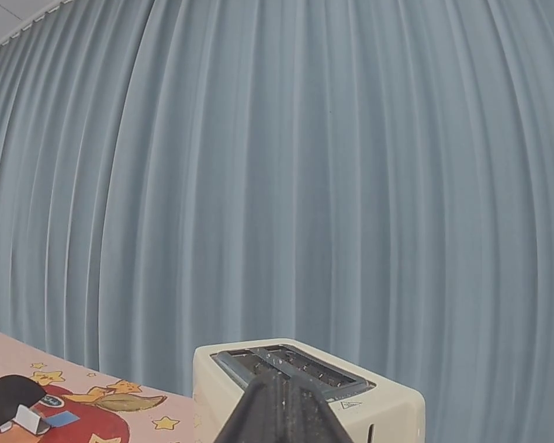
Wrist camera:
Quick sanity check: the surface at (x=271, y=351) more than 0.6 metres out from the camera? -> no
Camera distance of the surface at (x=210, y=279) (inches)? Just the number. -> 41.3
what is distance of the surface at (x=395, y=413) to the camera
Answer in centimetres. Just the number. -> 16.9
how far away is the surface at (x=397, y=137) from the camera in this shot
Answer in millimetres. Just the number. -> 932
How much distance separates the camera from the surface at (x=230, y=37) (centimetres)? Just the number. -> 118.1
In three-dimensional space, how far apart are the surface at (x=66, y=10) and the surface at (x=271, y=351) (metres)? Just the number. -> 2.662
